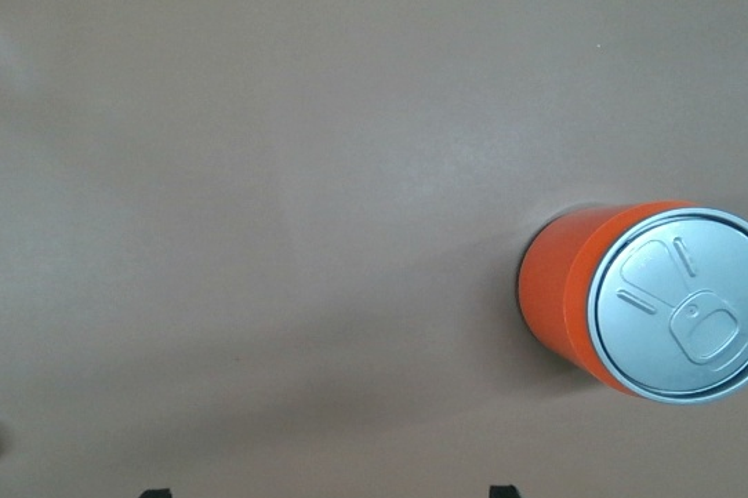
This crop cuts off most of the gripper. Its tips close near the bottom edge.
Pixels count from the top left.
Q1. Please find the distance between the orange can at (653, 302) and the gripper's fingertips. Report lengths in meters. Just the number.
A1. 0.381

